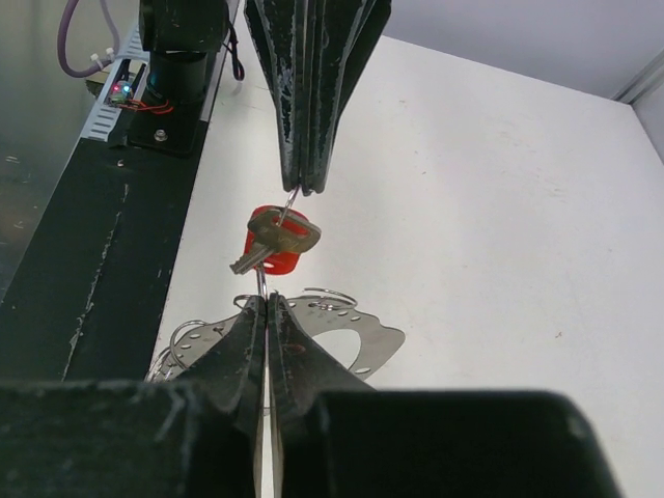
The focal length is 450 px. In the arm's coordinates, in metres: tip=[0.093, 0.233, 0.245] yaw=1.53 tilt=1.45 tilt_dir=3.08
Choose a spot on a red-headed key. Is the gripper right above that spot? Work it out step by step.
Red-headed key: pixel (278, 243)
Where the gripper would land: (206, 437)
Gap right in the picture ≈ 0.000 m
Gap up in the picture ≈ 0.014 m
Picture right, in the arm's axes = (cos(yaw), sin(yaw)) = (cos(1.53), sin(1.53)) = (0.041, 0.999)
Picture up, in the arm's axes = (-sin(yaw), cos(yaw)) = (-0.999, 0.041)
Move = gap right * picture right + gap up * picture up = 0.000 * (0.041, 0.999) + 0.014 * (-0.999, 0.041) = (-0.014, 0.001) m
Goal = tip + move = (0.093, 0.233) + (-0.014, 0.001) = (0.079, 0.234) m
Length of the move = sqrt((-0.014)^2 + 0.001^2) = 0.014 m
Lined up (within 0.02 m)? 0.014 < 0.02, so yes
